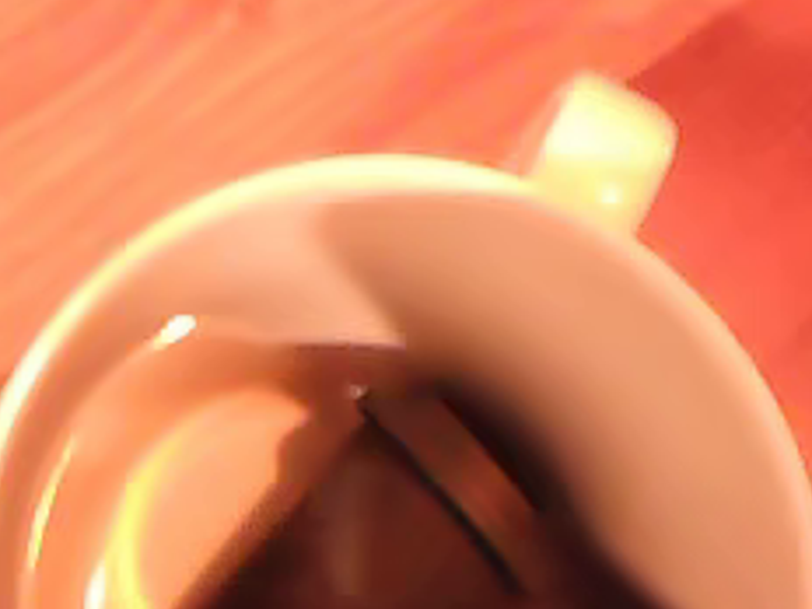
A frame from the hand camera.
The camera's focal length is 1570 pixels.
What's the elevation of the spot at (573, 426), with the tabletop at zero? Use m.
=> 0.050 m.
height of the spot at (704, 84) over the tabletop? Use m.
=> 0.000 m.
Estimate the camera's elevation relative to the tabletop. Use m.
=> 0.226 m.
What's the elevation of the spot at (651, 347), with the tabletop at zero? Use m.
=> 0.073 m.
